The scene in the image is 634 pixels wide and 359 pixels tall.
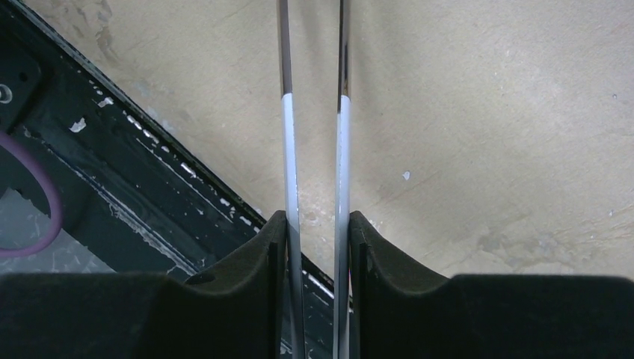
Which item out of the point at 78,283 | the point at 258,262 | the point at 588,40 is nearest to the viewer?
the point at 78,283

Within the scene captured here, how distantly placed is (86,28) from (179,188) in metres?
0.126

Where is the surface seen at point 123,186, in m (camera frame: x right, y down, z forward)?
(-0.150, 0.002, 0.242)

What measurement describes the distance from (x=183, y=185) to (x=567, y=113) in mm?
270

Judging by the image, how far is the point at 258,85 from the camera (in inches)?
8.66

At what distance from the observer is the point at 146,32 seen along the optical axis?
217mm

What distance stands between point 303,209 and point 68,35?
0.669 ft

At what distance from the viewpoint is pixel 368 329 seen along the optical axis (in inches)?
3.08

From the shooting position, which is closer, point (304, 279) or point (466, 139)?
point (466, 139)

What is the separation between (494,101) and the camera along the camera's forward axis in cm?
21.0

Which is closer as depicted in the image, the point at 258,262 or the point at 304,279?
the point at 258,262

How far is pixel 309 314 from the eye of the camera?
257 millimetres

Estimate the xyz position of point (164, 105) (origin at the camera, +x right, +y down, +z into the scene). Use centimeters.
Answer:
(-11.3, -5.6, 22.9)

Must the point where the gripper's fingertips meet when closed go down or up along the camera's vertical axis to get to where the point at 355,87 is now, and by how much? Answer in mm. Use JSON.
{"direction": "up", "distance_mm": 80}

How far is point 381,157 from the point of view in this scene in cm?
22.6

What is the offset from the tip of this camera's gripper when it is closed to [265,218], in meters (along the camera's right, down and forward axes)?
(-0.042, 0.010, 0.095)

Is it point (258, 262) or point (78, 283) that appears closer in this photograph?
point (78, 283)

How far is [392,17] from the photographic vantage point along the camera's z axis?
20.3 centimetres

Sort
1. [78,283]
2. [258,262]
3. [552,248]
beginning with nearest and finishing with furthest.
[78,283]
[258,262]
[552,248]

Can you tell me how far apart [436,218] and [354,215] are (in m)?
0.121

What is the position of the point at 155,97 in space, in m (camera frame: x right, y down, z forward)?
(-0.119, -0.061, 0.228)

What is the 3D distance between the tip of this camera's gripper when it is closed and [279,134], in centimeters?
9.7

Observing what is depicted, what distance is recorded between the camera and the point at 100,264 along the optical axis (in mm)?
256

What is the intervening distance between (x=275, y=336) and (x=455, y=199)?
17.8cm

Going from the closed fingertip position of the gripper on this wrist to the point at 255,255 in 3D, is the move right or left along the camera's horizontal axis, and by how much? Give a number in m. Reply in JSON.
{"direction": "left", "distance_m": 0.018}

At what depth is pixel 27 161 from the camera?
0.201 metres

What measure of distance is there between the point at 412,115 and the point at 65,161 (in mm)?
256
